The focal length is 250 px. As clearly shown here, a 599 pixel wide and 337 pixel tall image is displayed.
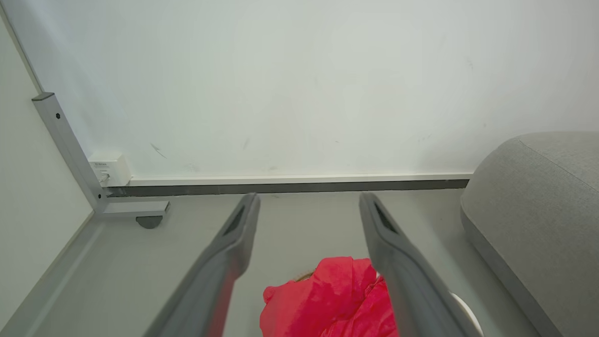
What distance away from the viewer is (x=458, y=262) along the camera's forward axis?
646 millimetres

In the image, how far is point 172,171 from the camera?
80.3 centimetres

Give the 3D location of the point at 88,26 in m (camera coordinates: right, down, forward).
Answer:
(-0.495, -0.333, 0.578)

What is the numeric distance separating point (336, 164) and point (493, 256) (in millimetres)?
488

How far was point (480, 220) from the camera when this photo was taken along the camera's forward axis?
0.590 meters

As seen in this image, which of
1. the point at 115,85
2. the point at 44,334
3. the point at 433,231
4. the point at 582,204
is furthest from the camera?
the point at 433,231

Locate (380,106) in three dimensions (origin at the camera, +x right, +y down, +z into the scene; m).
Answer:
(0.240, -0.181, 0.733)

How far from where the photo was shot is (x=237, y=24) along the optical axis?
0.601m

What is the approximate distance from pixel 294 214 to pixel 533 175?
59.7cm

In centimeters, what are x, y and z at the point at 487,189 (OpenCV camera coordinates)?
(45.4, 5.0, 57.7)

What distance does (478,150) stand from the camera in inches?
33.16

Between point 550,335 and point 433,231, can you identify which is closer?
point 550,335

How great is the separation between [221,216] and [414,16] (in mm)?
762

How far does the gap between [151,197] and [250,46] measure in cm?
58.2

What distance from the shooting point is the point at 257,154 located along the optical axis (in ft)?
2.593

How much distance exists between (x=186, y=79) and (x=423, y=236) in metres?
0.801

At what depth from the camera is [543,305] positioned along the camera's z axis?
16.91 inches

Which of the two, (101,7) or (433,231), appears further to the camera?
(433,231)

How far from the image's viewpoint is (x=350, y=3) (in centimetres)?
59.3

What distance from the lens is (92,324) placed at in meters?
0.493

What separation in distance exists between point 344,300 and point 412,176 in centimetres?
58.8

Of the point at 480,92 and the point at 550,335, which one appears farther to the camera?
the point at 480,92

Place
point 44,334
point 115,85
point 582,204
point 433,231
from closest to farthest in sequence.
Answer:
point 582,204 < point 44,334 < point 115,85 < point 433,231
